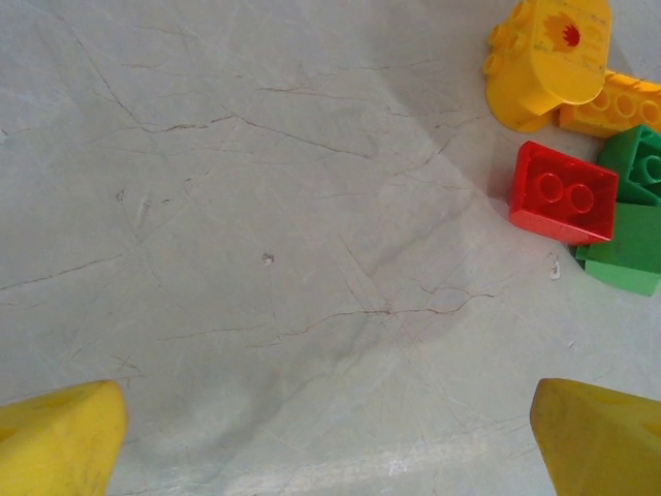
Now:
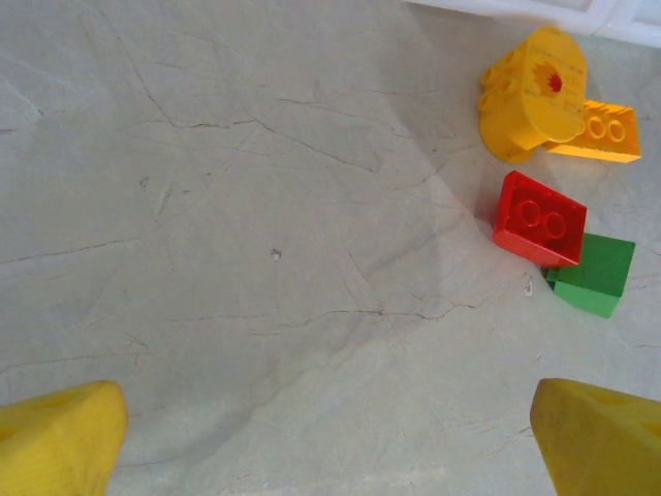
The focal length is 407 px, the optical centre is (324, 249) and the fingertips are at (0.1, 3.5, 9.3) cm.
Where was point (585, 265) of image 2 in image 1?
[618, 240]
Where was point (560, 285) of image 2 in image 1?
[592, 264]
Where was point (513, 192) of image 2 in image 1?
[529, 166]
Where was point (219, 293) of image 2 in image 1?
[210, 307]
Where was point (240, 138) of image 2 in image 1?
[219, 137]
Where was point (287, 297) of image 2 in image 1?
[284, 303]
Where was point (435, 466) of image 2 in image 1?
[460, 471]
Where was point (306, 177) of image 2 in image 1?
[295, 171]
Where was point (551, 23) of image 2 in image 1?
out of view
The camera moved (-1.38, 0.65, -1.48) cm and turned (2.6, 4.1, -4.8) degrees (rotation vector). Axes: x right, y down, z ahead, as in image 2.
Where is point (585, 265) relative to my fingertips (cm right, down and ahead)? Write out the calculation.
Same point in image 1: (618, 240)
Lens distortion: small
With the camera's turn undone = (618, 240) rotated by (-2.6, -4.1, 4.8) degrees = (575, 281)
Shift in y = 281 - 265 = 16 px
Pixels from centre = 281 - 249 = 32 px
Depth = (focal length * move down - pixels from centre * move ahead) / shift = (407 * 0.65 - 32 * (-1.48)) / 16 = (264.55 - (-47.36)) / 16 = 311.91 / 16 = 19.5 cm
Right of the camera = (x - centre x) * depth / focal length = (585 - 324) * 19.5 / 407 = 12.5 cm
Down from the camera = (y - centre y) * depth / focal length = (265 - 249) * 19.5 / 407 = 0.8 cm
Offset = (right, down, depth) - fingertips = (12.5, 0.8, 19.5) - (0.1, 3.5, 9.3) = (12.4, -2.7, 10.2) cm
Between the fingers? no
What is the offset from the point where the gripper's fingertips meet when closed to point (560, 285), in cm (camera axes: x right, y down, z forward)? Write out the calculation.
Same point in image 1: (592, 264)
Lens distortion: small
With the camera's turn undone = (592, 264) rotated by (-2.6, -4.1, 4.8) degrees = (550, 302)
Shift in y = 302 - 285 = 17 px
Pixels from centre = 302 - 249 = 53 px
Depth = (focal length * move down - pixels from centre * move ahead) / shift = (407 * 0.65 - 53 * (-1.48)) / 17 = (264.55 - (-78.44)) / 17 = 342.99 / 17 = 20.2 cm
Right of the camera: about 11.9 cm
Down from the camera: about 1.8 cm
Offset = (right, down, depth) - fingertips = (11.9, 1.8, 20.2) - (0.1, 3.5, 9.3) = (11.8, -1.7, 10.9) cm
Between the fingers? no
